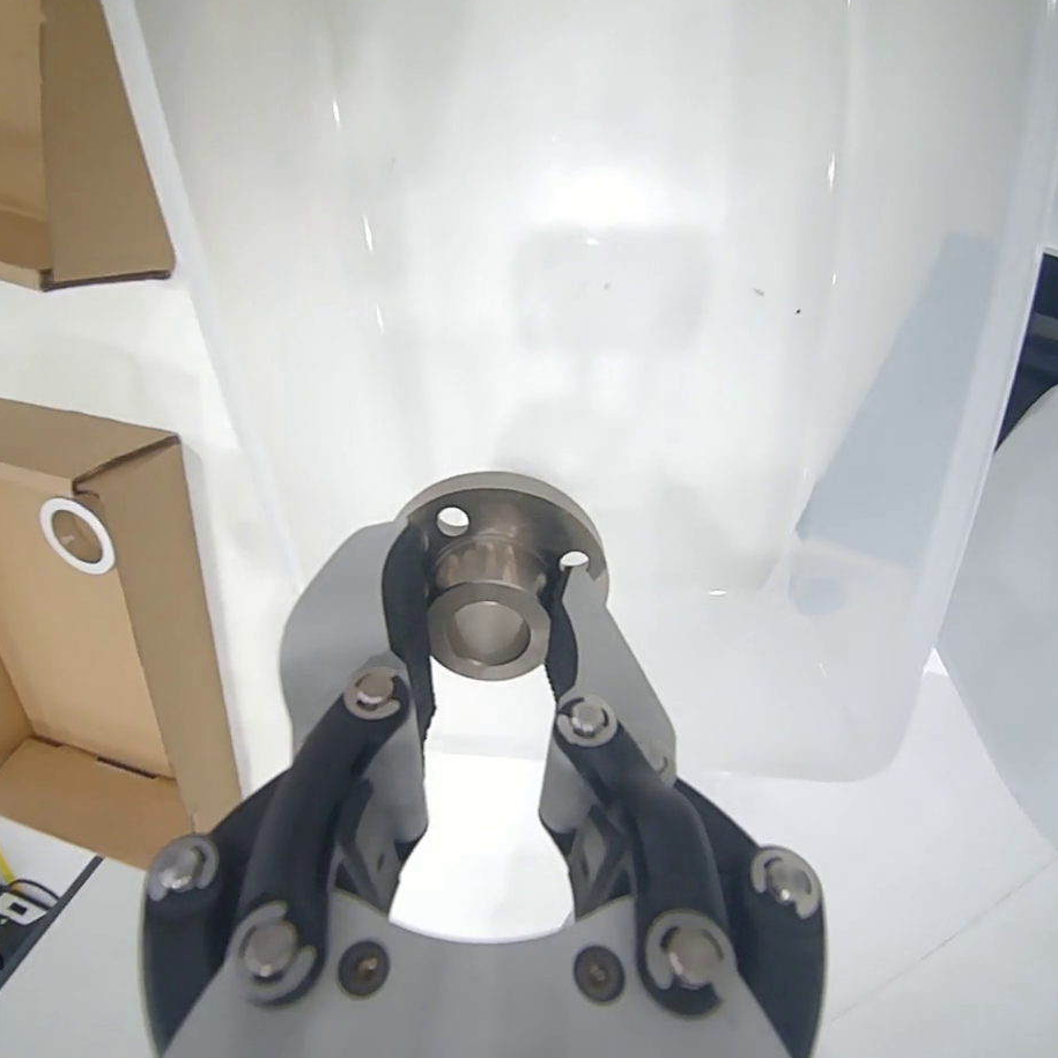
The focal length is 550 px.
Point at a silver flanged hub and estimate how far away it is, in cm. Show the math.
Position in the image: (500, 535)
Endpoints: (490, 473), (531, 669)
Span in pixels = √((531 - 490)² + (669 - 473)²) = 200 px
True span ≈ 4.7 cm
Depth = focal length × true span / span in pixels = 550 × 4.7 / 200 = 12.9 cm
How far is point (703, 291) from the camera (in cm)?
19.8
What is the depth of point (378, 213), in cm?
20.9
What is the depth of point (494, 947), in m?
0.06
